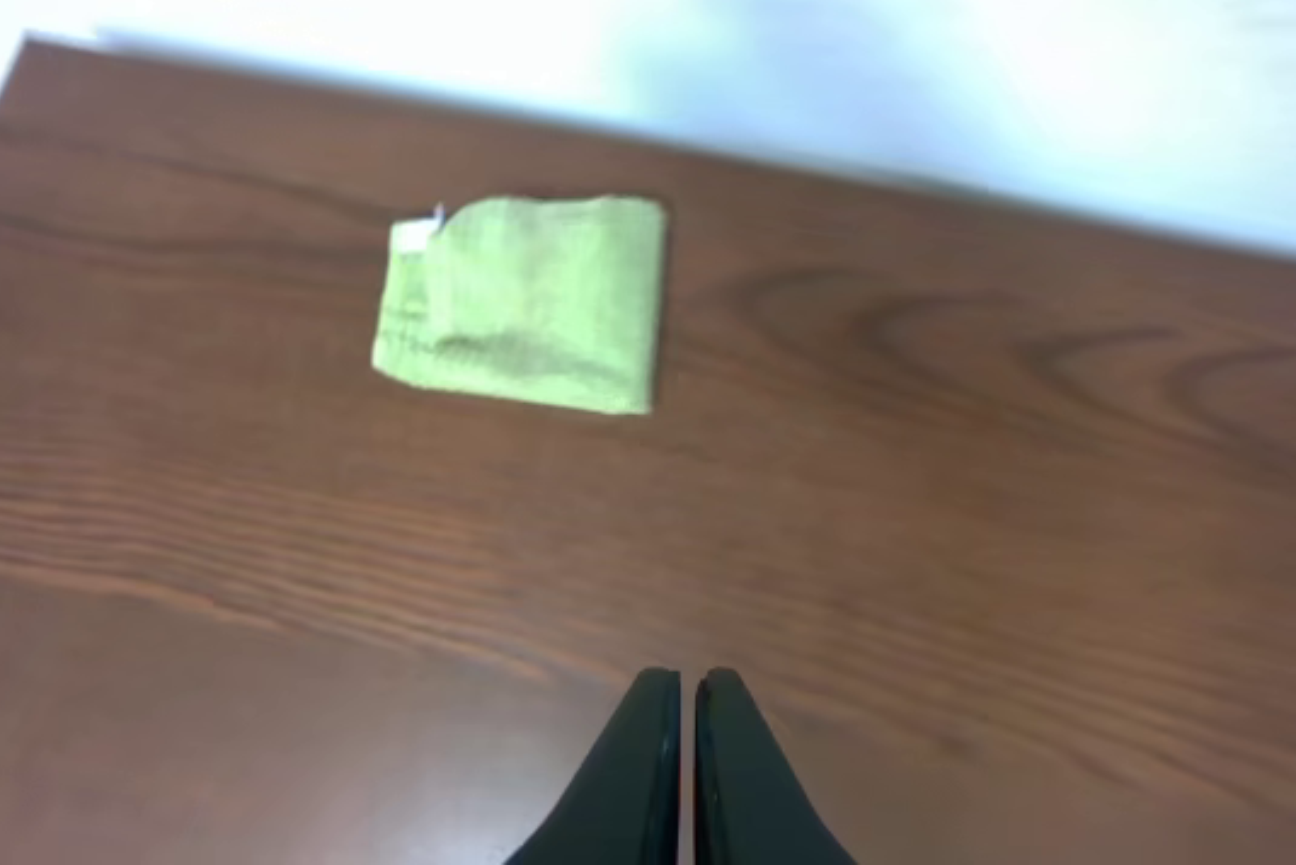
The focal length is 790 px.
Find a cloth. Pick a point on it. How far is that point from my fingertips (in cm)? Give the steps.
Where the fingertips would meet: pixel (675, 708), depth: about 9.5 cm
Cloth: pixel (519, 294), depth: about 47.2 cm
Ahead = object depth - fingertip depth = 47.2 - 9.5 = 37.7 cm
Right of the fingertips: about -9.7 cm
Down from the fingertips: about -11.5 cm
Straight-line distance = sqrt(ahead^2 + right^2 + down^2) = sqrt(37.7^2 + (-9.7)^2 + (-11.5)^2) = 40.6 cm
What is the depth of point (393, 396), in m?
0.499
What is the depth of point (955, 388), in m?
0.508
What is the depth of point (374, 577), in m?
0.469
